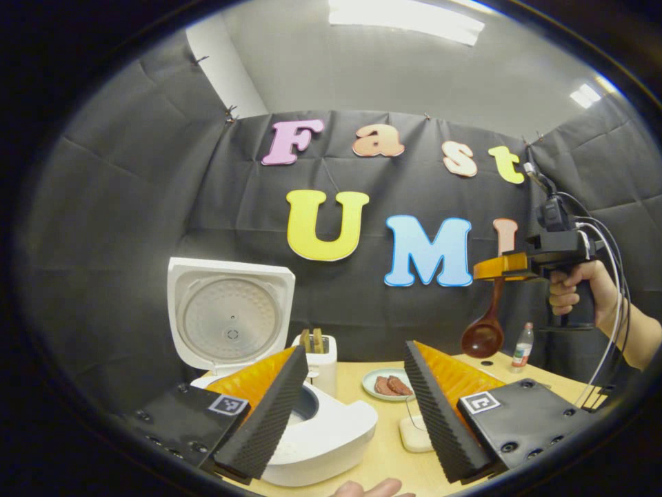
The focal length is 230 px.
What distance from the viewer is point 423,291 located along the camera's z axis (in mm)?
824

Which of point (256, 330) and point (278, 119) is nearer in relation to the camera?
point (256, 330)

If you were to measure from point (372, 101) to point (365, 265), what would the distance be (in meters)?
2.227

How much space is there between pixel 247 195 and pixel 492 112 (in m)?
2.689

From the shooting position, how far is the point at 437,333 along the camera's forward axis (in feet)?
2.587

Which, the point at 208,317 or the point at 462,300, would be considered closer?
the point at 208,317

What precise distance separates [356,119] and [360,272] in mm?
950

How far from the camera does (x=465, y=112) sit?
1687 millimetres

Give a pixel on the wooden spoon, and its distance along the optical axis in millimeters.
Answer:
(486, 331), 233 millimeters

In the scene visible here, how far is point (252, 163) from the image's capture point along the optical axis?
1.012 m

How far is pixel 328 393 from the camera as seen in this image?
51.2 cm

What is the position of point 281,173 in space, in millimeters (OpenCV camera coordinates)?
(-243, -407, 988)

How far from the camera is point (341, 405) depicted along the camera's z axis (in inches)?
11.78

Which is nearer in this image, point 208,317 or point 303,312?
point 208,317

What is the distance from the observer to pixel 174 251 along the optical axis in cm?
82.8

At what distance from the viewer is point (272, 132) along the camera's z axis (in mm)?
1060

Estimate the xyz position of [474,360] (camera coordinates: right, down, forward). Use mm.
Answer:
(592, 538, 665)

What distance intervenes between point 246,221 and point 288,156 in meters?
0.427

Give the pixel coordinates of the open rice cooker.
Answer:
(317, 442)
